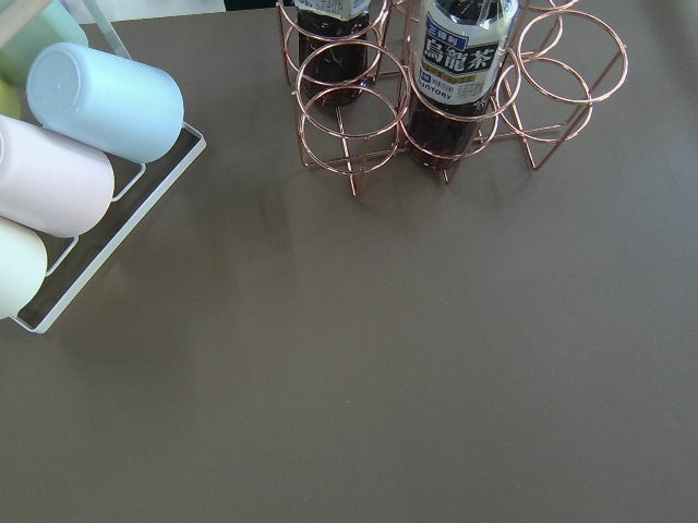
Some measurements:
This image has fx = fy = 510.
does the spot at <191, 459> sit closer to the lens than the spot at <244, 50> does yes
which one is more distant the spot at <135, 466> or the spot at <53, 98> spot at <135, 466>
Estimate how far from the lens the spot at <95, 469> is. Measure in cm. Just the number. 40.5
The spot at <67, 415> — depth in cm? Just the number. 41.6
